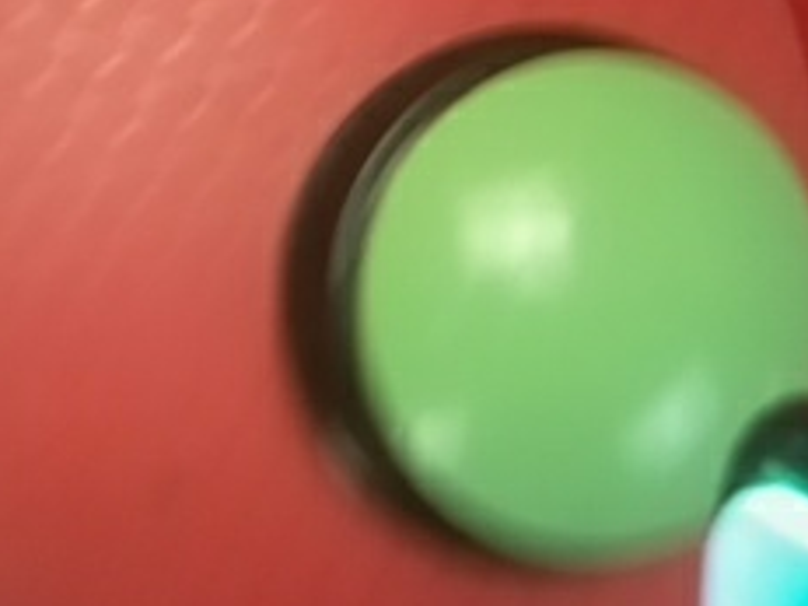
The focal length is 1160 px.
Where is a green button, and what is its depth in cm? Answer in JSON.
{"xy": [592, 285], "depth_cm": 17.2}
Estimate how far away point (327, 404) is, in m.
0.20
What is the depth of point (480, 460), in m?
0.17
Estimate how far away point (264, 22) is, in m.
0.21
